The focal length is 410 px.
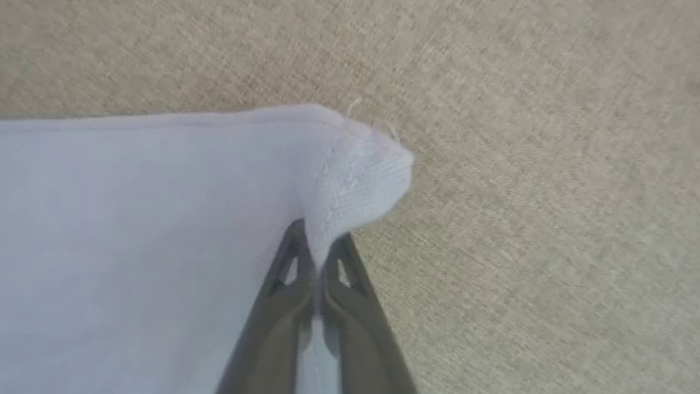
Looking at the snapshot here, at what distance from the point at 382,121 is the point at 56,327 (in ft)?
0.371

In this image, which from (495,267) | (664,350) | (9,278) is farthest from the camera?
(664,350)

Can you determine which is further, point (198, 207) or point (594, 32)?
point (594, 32)

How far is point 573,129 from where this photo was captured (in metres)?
0.141

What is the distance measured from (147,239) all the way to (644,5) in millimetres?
175

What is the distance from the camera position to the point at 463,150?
132mm

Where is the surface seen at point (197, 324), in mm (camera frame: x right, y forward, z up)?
(-45, 118, -38)

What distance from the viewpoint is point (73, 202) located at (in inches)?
4.19

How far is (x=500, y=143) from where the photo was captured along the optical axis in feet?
0.442

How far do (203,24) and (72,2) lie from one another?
0.035m

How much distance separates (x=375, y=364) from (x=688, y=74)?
0.156 meters

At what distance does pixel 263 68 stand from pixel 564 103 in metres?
0.096

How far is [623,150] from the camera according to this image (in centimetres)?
14.6

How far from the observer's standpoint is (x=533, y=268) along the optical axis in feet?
0.466

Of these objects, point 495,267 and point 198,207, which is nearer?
point 198,207

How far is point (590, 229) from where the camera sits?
146mm

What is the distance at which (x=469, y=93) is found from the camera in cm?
13.0

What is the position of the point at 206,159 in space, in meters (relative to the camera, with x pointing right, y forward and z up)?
(-0.040, 0.113, 0.011)

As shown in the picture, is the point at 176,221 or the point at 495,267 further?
the point at 495,267

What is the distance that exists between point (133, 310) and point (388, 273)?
0.077m

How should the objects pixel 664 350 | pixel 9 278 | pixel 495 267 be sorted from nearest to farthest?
1. pixel 9 278
2. pixel 495 267
3. pixel 664 350

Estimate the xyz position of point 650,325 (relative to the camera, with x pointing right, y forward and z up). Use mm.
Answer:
(106, 156, -45)

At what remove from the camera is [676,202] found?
0.505 ft
